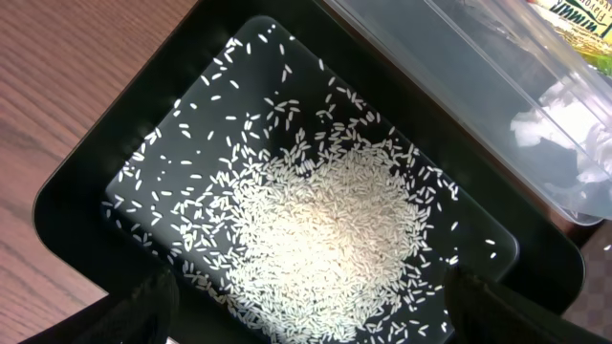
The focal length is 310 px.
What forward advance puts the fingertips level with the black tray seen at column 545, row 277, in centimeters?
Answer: 7.8 cm.
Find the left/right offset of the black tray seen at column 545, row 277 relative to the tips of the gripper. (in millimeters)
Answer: Right: 153 mm.
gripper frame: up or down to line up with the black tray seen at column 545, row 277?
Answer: Down.
